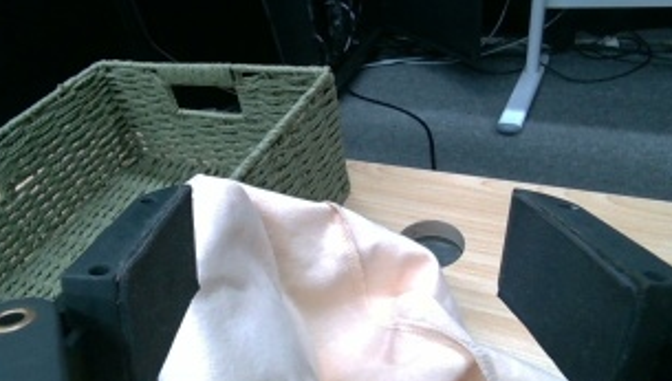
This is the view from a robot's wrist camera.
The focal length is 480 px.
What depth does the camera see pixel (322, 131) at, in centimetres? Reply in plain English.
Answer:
Seen from the camera, pixel (322, 131) lies at a depth of 36 centimetres.
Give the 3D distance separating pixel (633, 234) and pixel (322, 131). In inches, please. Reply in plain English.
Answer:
From pixel (633, 234) to pixel (322, 131) it is 9 inches.
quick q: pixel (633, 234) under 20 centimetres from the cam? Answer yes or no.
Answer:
no
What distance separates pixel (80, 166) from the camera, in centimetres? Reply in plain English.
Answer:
Measured from the camera, pixel (80, 166) is 45 centimetres away.
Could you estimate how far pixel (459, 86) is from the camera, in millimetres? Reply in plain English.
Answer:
In this image, the depth of pixel (459, 86) is roughly 1729 millimetres.
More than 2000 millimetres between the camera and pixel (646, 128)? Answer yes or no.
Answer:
no
